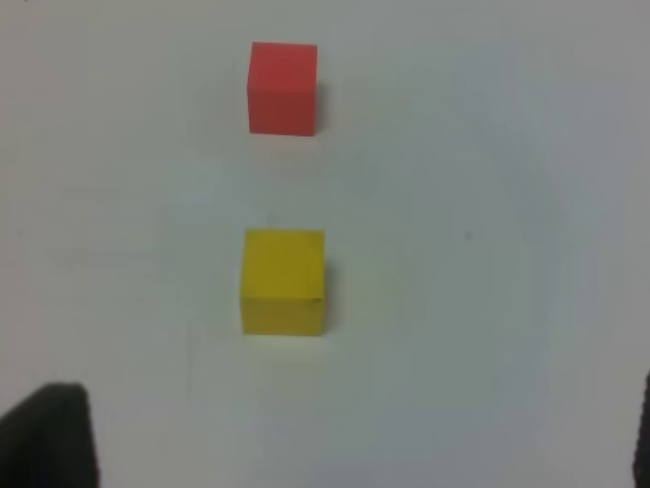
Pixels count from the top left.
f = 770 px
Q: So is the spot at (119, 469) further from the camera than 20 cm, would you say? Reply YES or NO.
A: YES
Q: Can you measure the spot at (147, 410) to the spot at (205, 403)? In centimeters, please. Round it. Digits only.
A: 3
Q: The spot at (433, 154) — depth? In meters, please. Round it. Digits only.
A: 0.48
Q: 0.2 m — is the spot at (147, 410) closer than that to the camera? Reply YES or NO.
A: NO
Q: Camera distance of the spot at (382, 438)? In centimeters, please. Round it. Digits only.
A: 37
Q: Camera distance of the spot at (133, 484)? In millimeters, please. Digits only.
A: 349
